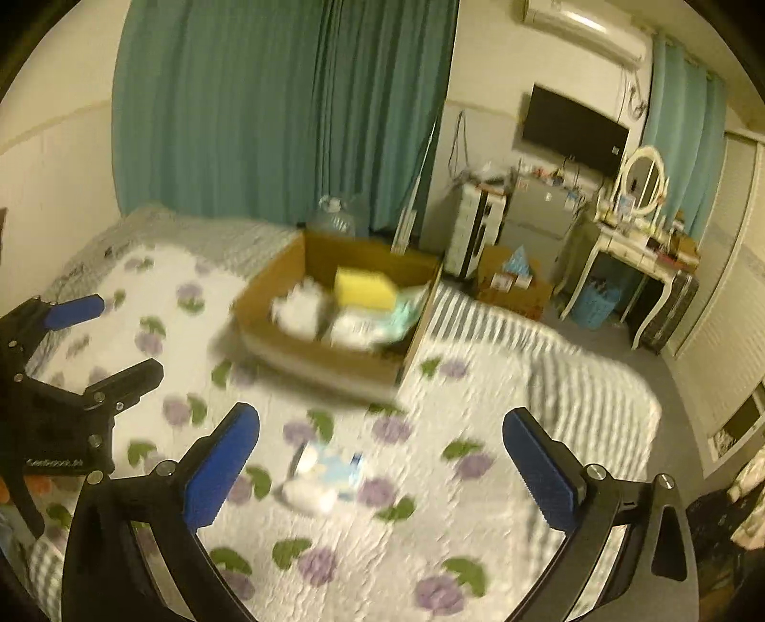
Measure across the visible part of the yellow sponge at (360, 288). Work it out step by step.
Real size ≈ 7.5 cm
Edges: (334, 286), (397, 292)
Size in the image = sqrt((397 - 334)^2 + (292 - 286)^2) = 63 px
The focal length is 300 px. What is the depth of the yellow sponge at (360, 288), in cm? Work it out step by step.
Distance from the camera = focal length * real size / size in the image = 300 * 7.5 / 63 = 35.7 cm
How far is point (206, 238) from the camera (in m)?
0.572
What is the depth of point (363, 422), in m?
0.361
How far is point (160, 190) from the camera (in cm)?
91.5
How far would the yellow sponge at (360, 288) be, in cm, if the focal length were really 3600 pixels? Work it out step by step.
Distance from the camera = focal length * real size / size in the image = 3600 * 7.5 / 63 = 428.6 cm
